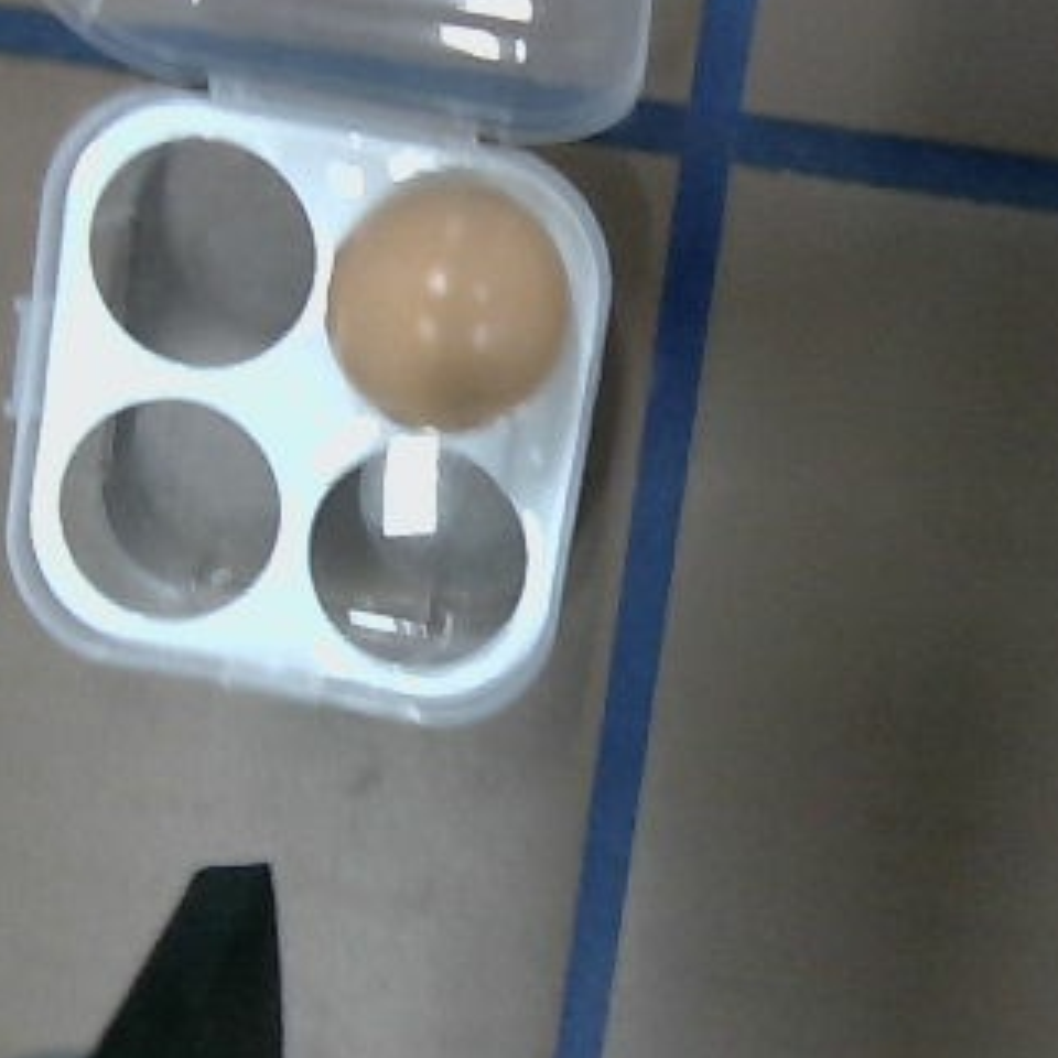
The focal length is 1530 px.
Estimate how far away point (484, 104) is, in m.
0.291
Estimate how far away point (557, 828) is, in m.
0.315
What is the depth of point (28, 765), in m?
0.319
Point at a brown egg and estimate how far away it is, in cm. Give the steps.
Position in the image: (451, 299)
Opposite edges: (362, 392), (535, 219)
Span in pixels = sqrt((535 - 362)^2 + (392 - 219)^2) = 245 px
Physical span ≈ 4.0 cm
Depth = focal length * physical span / span in pixels = 1530 * 4.0 / 245 = 25.0 cm
